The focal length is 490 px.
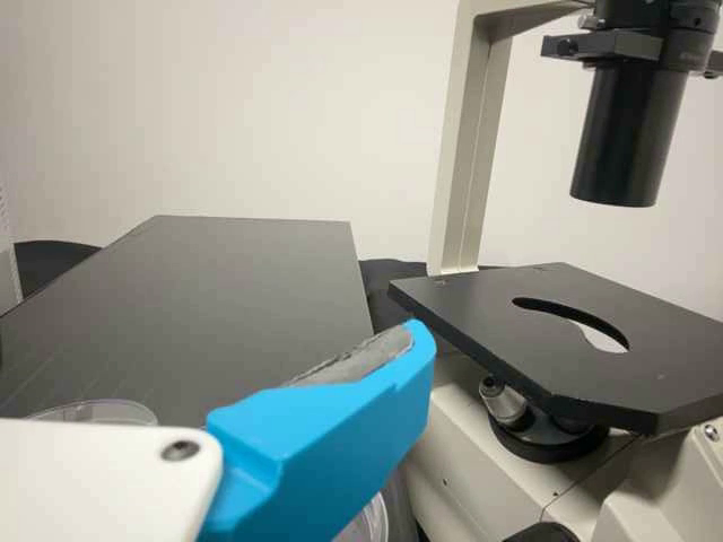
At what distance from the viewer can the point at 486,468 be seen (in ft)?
1.100

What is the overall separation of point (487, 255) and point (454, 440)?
779mm

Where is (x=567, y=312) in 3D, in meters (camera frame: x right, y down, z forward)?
(0.146, 0.030, 0.351)

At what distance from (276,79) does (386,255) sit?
0.429 meters

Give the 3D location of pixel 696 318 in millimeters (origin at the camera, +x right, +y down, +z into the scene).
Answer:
(229, 34, 342)

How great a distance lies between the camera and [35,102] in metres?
0.983

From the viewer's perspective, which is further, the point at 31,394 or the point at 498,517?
the point at 498,517

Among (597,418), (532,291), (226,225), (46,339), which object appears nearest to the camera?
(597,418)

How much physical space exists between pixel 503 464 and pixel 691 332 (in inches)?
5.83

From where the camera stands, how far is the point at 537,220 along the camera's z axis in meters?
1.067

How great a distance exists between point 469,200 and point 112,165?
867mm

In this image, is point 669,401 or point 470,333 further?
point 470,333

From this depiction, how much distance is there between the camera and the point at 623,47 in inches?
9.38

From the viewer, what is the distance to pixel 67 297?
386mm

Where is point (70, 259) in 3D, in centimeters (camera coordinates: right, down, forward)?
(-59.4, -2.2, 101.3)

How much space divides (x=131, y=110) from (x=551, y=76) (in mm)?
831

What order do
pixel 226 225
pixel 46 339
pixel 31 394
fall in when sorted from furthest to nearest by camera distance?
pixel 226 225
pixel 46 339
pixel 31 394

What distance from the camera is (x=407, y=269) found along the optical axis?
3.497 ft

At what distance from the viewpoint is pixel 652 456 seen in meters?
0.260

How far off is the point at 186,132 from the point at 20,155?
34.7cm

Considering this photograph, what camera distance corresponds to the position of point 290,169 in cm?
102.9

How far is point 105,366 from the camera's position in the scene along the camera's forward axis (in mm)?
292

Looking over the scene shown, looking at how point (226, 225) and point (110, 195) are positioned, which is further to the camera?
point (110, 195)
